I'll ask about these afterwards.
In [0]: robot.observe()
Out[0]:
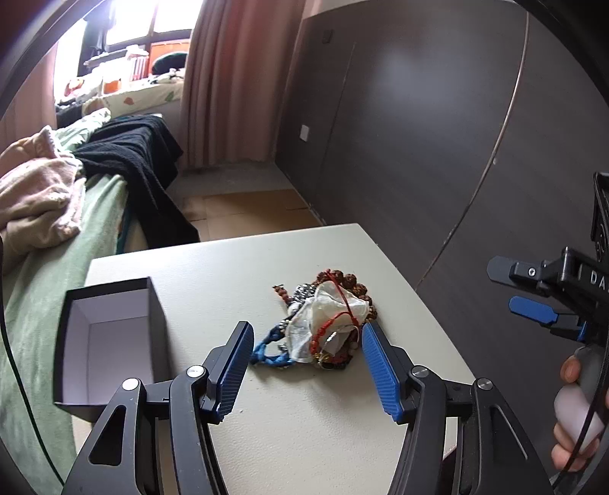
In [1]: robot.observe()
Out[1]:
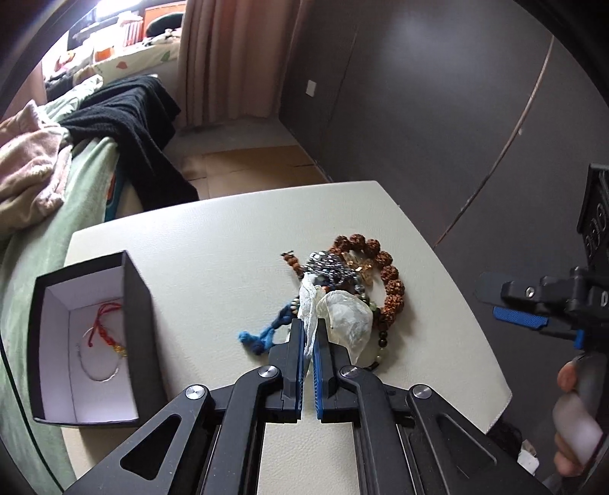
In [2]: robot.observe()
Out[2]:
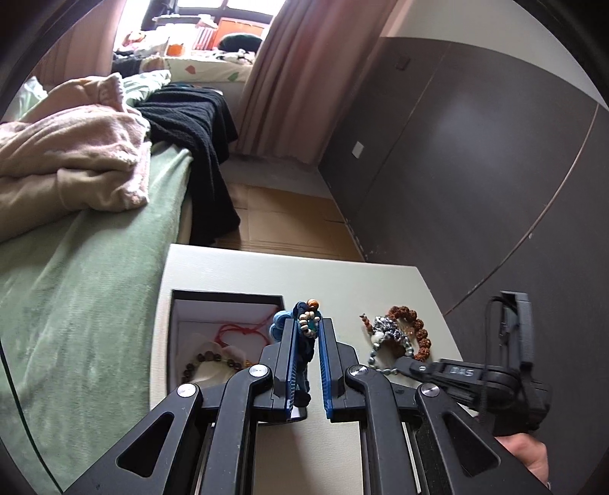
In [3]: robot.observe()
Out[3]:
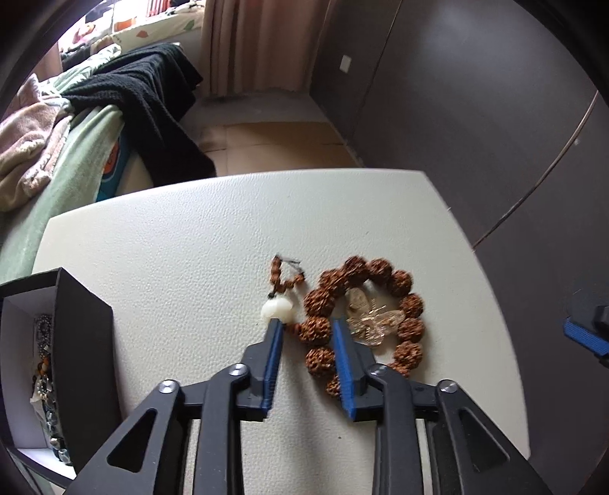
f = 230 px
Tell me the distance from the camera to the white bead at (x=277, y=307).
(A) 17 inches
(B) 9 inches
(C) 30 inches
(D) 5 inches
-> D
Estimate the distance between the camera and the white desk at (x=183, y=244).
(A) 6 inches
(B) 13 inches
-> A
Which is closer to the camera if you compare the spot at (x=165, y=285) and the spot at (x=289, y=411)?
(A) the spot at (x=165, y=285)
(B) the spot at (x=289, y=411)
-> B
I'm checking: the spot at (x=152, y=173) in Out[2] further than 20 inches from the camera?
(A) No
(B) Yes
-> A
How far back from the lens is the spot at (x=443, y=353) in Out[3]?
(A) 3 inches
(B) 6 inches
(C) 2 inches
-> B
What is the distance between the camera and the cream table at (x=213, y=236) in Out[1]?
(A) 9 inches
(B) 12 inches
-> A
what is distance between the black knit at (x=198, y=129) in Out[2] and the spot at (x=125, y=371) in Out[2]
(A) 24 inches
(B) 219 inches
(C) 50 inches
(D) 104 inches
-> A
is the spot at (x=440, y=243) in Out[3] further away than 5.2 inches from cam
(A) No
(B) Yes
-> B
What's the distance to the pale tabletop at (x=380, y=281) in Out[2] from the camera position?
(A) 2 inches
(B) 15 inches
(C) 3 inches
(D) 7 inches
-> B
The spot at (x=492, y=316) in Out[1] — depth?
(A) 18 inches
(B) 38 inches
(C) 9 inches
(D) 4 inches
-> A
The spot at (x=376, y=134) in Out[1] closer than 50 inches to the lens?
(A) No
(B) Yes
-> B
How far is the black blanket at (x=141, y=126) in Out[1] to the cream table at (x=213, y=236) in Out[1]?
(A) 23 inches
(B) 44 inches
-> A
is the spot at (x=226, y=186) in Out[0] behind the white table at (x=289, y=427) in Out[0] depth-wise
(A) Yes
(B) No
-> A
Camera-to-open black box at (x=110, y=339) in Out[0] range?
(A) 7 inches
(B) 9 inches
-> A
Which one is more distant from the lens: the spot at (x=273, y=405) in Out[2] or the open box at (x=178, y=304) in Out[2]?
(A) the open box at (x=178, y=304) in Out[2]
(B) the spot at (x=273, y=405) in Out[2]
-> A
